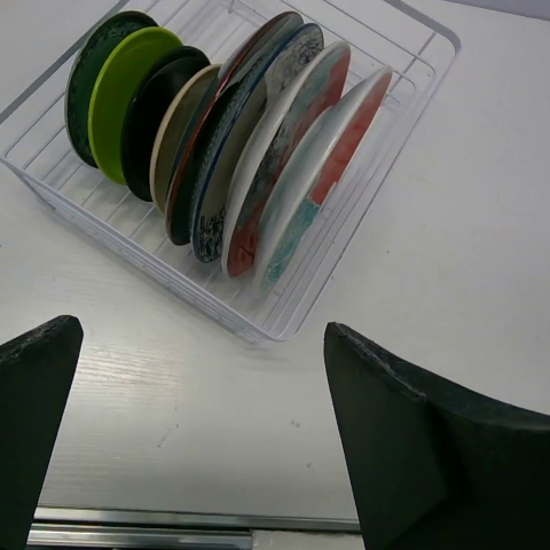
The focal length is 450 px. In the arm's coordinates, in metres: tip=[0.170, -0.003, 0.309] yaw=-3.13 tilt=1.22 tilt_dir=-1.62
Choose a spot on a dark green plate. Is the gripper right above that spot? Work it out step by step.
Dark green plate: at (89, 80)
Going straight down, the gripper lands at: (162, 398)
Gap right in the image ~ -0.078 m
Gap up in the image ~ 0.245 m
Image right, in the arm's axes = (cos(yaw), sin(yaw)) = (cos(-3.13), sin(-3.13)) = (-1.000, -0.012)
Image up, in the arm's axes = (-sin(yaw), cos(yaw)) = (0.012, -1.000)
Move = gap right * image right + gap up * image up = -0.078 * (-1.000, -0.012) + 0.245 * (0.012, -1.000) = (0.081, -0.244) m
New position = tip + move = (0.170, -0.003) + (0.081, -0.244) = (0.251, -0.247) m
Distance to move = sqrt(0.081**2 + (-0.244)**2) = 0.257 m
Lined up (within 0.02 m)? 0.257 >= 0.02, so no
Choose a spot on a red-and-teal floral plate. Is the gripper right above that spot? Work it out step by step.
Red-and-teal floral plate: at (330, 162)
Going straight down, the gripper lands at: (162, 398)
Gap right in the image ~ 0.095 m
Gap up in the image ~ 0.137 m
Image right, in the arm's axes = (cos(yaw), sin(yaw)) = (cos(-3.13), sin(-3.13)) = (-1.000, -0.012)
Image up, in the arm's axes = (-sin(yaw), cos(yaw)) = (0.012, -1.000)
Move = gap right * image right + gap up * image up = 0.095 * (-1.000, -0.012) + 0.137 * (0.012, -1.000) = (-0.093, -0.138) m
New position = tip + move = (0.170, -0.003) + (-0.093, -0.138) = (0.077, -0.141) m
Distance to move = sqrt((-0.093)**2 + (-0.138)**2) = 0.166 m
Lined up (within 0.02 m)? 0.166 >= 0.02, so no
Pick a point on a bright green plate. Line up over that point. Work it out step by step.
Bright green plate: at (111, 101)
Going straight down, the gripper lands at: (162, 398)
Gap right in the image ~ -0.059 m
Gap up in the image ~ 0.230 m
Image right, in the arm's axes = (cos(yaw), sin(yaw)) = (cos(-3.13), sin(-3.13)) = (-1.000, -0.012)
Image up, in the arm's axes = (-sin(yaw), cos(yaw)) = (0.012, -1.000)
Move = gap right * image right + gap up * image up = -0.059 * (-1.000, -0.012) + 0.230 * (0.012, -1.000) = (0.062, -0.229) m
New position = tip + move = (0.170, -0.003) + (0.062, -0.229) = (0.232, -0.232) m
Distance to move = sqrt(0.062**2 + (-0.229)**2) = 0.237 m
Lined up already (within 0.02 m)? 0.237 >= 0.02, so no
